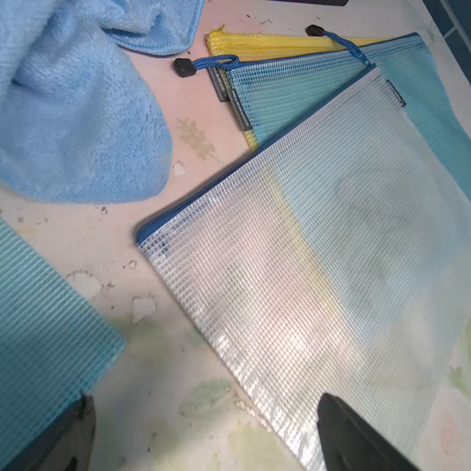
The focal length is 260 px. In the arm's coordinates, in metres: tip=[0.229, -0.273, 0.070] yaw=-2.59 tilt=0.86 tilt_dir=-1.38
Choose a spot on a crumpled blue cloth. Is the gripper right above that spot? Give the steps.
Crumpled blue cloth: at (48, 110)
Where the gripper would land: (166, 380)
Gap right in the picture ≈ -0.075 m
Gap up in the picture ≈ 0.130 m
Picture right, in the arm's axes = (cos(yaw), sin(yaw)) = (cos(-2.59), sin(-2.59)) = (-0.852, -0.524)
Picture up, in the arm's axes = (-sin(yaw), cos(yaw)) = (0.524, -0.852)
Move = gap right · picture right + gap up · picture up = -0.075 · (-0.852, -0.524) + 0.130 · (0.524, -0.852) = (0.132, -0.071) m
Target = tip + move = (0.229, -0.273) + (0.132, -0.071) = (0.361, -0.344) m
Distance to move = √(0.132² + (-0.071)²) = 0.150 m
Lined up (within 0.02 m)? 0.150 ≥ 0.02, so no
